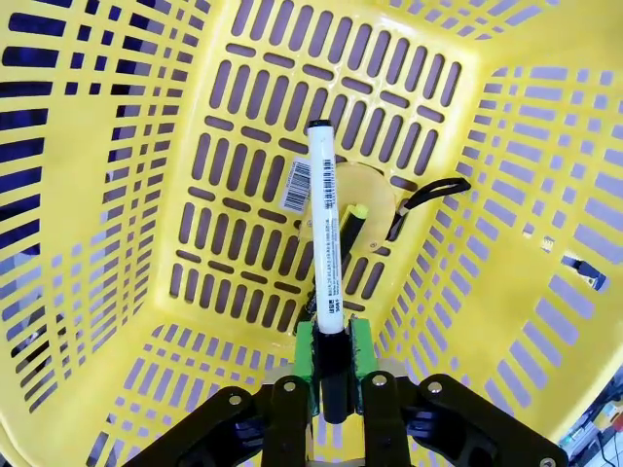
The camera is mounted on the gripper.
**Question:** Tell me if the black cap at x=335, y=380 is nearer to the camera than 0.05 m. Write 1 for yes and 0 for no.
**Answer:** 0

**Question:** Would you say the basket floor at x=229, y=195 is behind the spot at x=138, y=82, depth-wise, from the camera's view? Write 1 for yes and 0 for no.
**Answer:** 1

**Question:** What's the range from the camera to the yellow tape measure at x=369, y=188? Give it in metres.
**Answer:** 0.226 m

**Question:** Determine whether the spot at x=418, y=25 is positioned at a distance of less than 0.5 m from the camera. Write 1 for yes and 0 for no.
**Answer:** 1

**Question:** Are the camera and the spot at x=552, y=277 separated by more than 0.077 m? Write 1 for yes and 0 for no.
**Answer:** 1

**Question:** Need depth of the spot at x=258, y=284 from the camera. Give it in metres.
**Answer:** 0.277 m

